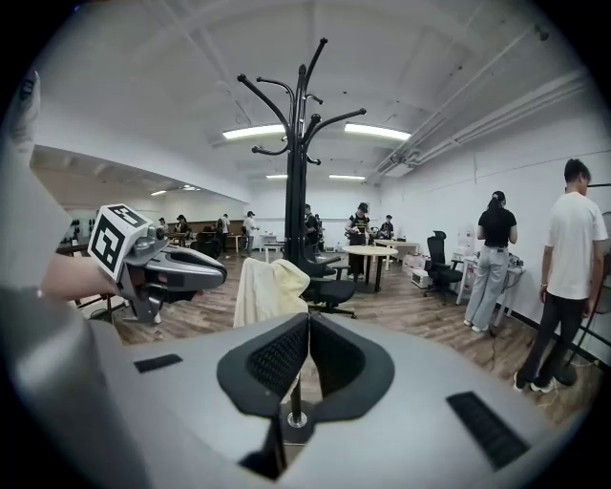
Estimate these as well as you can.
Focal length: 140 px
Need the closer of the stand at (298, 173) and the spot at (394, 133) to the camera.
the stand at (298, 173)
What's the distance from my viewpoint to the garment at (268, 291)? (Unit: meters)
0.33 m
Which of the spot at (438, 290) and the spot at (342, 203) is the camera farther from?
the spot at (342, 203)
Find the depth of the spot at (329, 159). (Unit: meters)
4.29 m
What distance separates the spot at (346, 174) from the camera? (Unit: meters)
5.08 m
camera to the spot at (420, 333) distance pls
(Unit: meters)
1.20 m
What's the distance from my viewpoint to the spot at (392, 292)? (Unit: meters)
2.25 m
